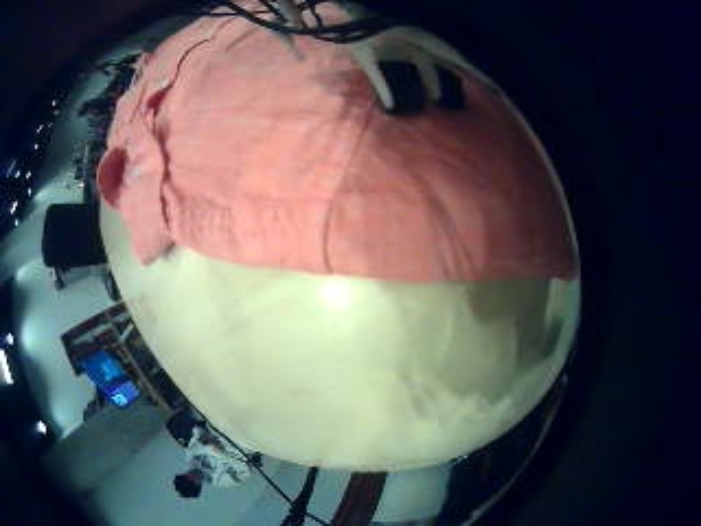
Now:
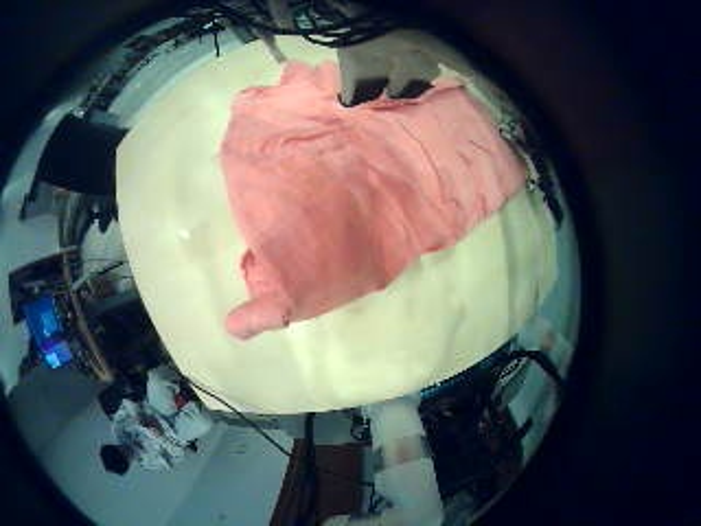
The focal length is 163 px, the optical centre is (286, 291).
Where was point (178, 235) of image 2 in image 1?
[139, 306]
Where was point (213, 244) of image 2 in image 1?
[152, 313]
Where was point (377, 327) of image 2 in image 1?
[344, 419]
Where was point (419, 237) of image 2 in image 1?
moved
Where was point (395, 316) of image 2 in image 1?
[373, 409]
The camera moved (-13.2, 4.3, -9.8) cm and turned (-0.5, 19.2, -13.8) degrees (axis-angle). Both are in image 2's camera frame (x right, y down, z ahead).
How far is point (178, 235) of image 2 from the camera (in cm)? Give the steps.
In image 1: (139, 306)
Lens distortion: too large to triangulate
Depth ≈ 21.9 cm
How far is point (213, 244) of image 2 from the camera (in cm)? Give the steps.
In image 1: (152, 313)
Lens distortion: too large to triangulate
Depth ≈ 21.0 cm
